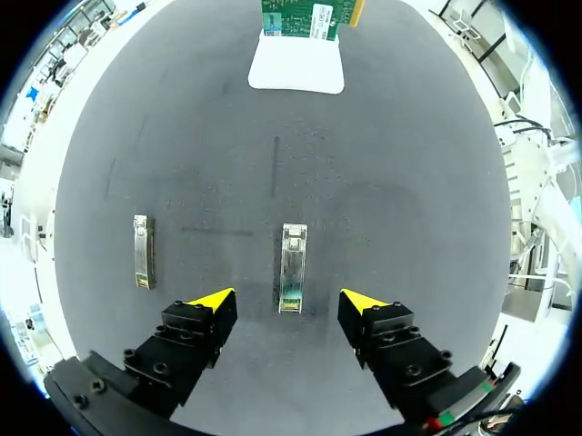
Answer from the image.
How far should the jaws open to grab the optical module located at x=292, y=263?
Approximately 1.5 cm
